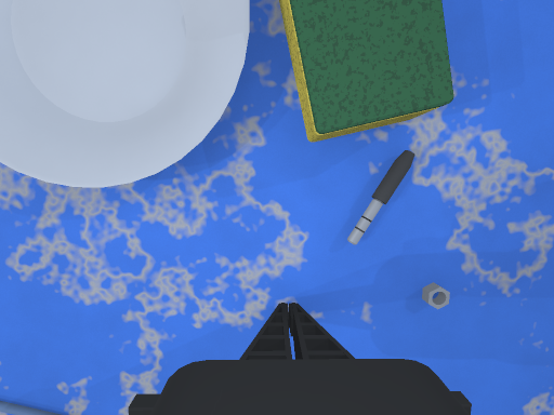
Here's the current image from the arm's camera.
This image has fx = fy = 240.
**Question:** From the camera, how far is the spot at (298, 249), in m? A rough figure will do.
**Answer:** 0.15

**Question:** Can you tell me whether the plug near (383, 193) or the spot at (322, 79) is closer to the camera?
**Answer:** spot at (322, 79)

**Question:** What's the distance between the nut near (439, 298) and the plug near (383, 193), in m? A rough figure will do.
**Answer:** 0.08

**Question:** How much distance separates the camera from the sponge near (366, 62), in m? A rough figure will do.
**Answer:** 0.10

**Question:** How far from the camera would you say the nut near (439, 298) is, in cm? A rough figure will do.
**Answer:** 15

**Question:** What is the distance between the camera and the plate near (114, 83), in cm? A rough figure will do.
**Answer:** 13

